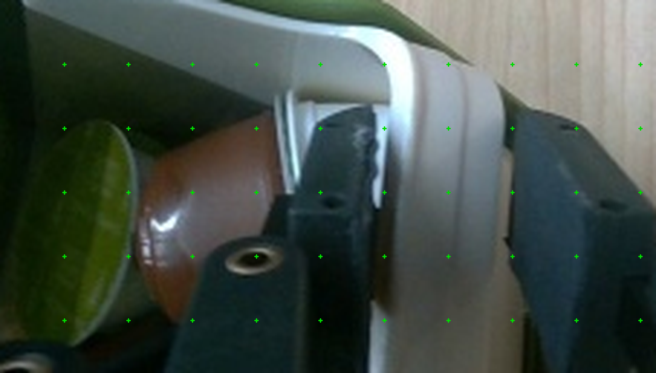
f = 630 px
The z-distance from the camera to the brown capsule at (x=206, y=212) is 11.2 centimeters.
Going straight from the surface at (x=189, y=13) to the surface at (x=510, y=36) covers 11.2 centimeters.
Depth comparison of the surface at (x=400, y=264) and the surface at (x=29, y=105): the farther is the surface at (x=29, y=105).
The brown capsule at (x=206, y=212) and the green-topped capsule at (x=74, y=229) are 5.5 centimeters apart.
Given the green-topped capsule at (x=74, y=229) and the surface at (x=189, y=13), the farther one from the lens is the green-topped capsule at (x=74, y=229).
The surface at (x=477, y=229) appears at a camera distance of 8.9 centimeters.
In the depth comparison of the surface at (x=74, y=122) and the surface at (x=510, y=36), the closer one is the surface at (x=74, y=122).
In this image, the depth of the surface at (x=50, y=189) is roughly 15.7 centimeters.
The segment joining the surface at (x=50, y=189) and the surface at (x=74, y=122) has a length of 1.7 centimeters.
